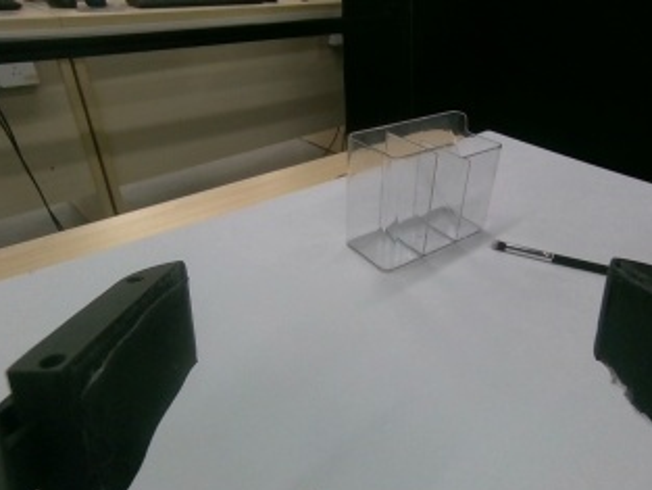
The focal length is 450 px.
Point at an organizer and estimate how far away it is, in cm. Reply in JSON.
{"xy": [421, 174], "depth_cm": 33.9}
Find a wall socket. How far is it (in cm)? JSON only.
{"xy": [5, 76], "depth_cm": 112.6}
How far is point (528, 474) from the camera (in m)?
0.228
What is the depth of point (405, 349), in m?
0.300
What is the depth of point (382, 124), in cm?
145.5
